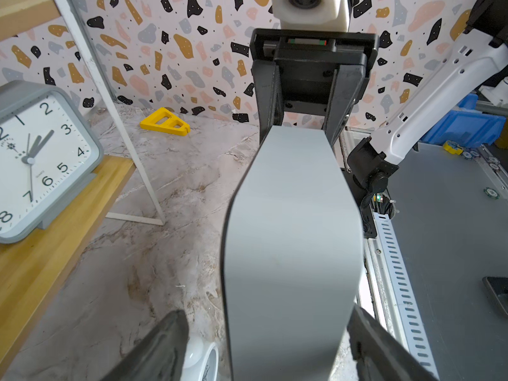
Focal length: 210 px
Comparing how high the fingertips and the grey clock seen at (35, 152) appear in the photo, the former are lower.
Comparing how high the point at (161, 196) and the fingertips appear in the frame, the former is higher.
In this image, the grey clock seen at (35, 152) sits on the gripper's left.
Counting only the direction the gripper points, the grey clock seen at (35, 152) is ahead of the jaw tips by 16 cm.
